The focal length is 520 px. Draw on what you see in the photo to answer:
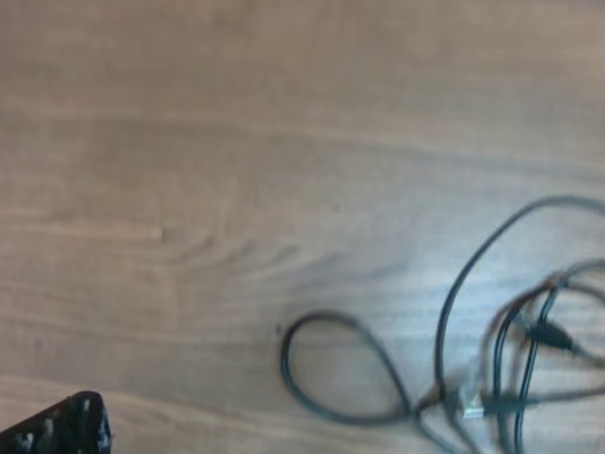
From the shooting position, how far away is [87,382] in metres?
0.39

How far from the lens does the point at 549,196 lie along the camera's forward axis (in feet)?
1.23

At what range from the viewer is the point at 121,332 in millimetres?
393

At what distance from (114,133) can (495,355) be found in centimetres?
33.6

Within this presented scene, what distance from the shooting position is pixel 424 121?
40.3 centimetres

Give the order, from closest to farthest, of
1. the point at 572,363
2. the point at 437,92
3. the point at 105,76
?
the point at 572,363 < the point at 437,92 < the point at 105,76

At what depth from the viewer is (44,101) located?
44.9 cm

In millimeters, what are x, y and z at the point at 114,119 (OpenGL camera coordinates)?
(-146, 85, -437)

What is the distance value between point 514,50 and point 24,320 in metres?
0.43

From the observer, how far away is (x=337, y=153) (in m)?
0.41

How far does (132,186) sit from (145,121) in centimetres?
5.5

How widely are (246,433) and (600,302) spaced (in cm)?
26.9

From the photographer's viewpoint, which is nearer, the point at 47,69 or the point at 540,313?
the point at 540,313

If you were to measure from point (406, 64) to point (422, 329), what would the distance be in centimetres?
21.1

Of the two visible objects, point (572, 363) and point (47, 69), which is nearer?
point (572, 363)

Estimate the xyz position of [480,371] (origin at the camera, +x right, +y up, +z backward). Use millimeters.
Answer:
(125, -102, -352)

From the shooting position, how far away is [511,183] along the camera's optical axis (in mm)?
382

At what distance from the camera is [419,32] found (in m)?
0.42

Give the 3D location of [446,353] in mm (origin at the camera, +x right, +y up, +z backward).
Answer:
(103, -90, -358)

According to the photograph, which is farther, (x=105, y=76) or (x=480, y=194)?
(x=105, y=76)

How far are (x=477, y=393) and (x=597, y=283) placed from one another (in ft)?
0.39

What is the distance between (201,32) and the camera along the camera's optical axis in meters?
0.45

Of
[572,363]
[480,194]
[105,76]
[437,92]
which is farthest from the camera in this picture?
[105,76]
